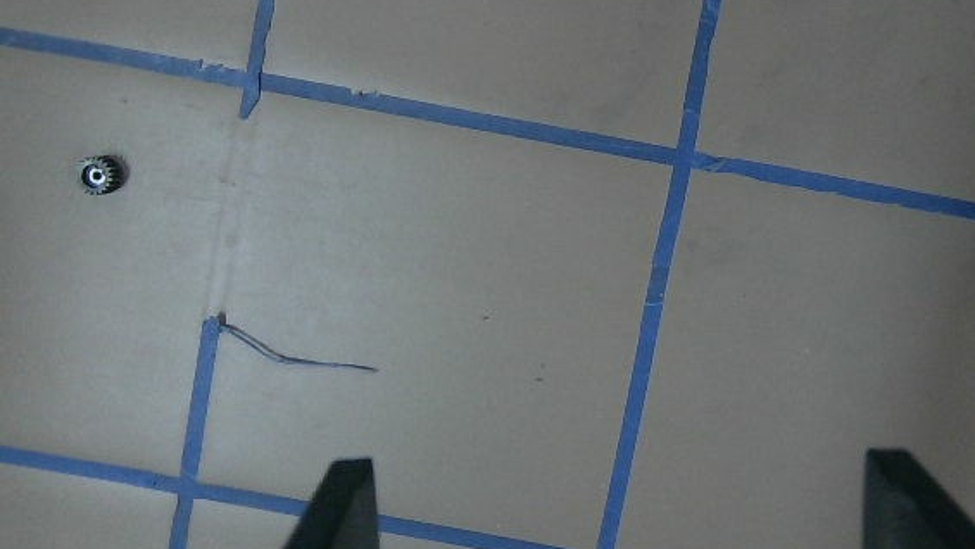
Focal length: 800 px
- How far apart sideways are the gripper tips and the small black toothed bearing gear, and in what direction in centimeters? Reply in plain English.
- With respect to the gripper tips, the lateral displacement of the small black toothed bearing gear is 27.1 centimeters left.
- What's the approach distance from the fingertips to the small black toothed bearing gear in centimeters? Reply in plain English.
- The remaining forward travel before the fingers are even with the small black toothed bearing gear is 29.9 centimeters.
